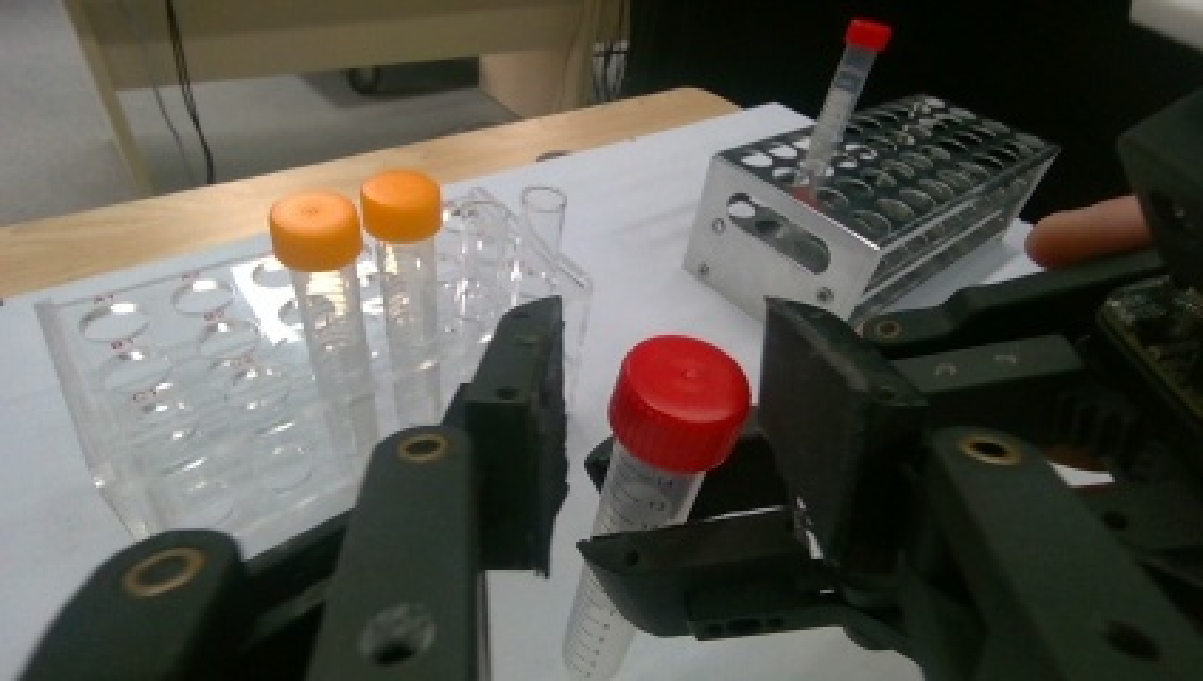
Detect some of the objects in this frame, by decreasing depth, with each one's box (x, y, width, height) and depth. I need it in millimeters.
- uncapped clear tube: [803, 20, 88, 167]; 328 mm
- metal test tube rack: [684, 94, 374, 229]; 327 mm
- uncapped clear tube: [516, 187, 51, 117]; 199 mm
- clear plastic tube rack: [37, 190, 482, 366]; 169 mm
- uncapped clear tube: [360, 170, 83, 258]; 160 mm
- orange-capped plastic tube: [360, 170, 83, 74]; 160 mm
- orange-capped plastic tube: [270, 190, 93, 82]; 148 mm
- uncapped clear tube: [270, 190, 110, 273]; 147 mm
- uncapped clear tube: [562, 335, 187, 346]; 92 mm

